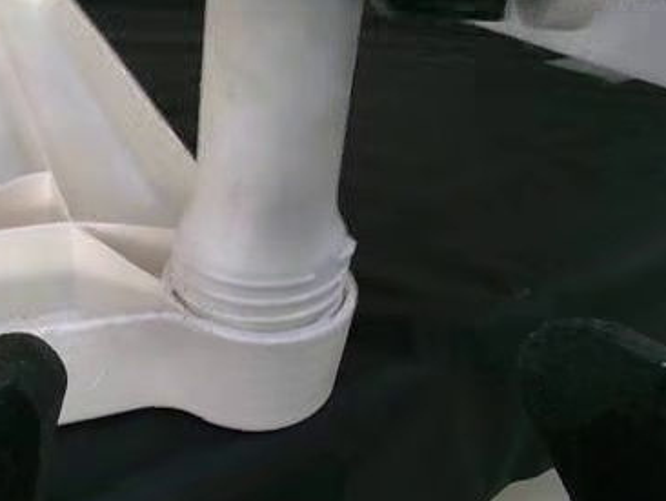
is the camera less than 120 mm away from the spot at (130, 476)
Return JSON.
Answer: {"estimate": false}
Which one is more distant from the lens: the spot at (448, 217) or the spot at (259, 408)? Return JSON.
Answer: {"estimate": "spot at (448, 217)"}
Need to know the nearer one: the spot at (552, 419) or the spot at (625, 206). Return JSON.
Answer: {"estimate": "spot at (552, 419)"}
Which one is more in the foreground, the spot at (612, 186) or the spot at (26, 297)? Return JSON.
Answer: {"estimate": "spot at (26, 297)"}
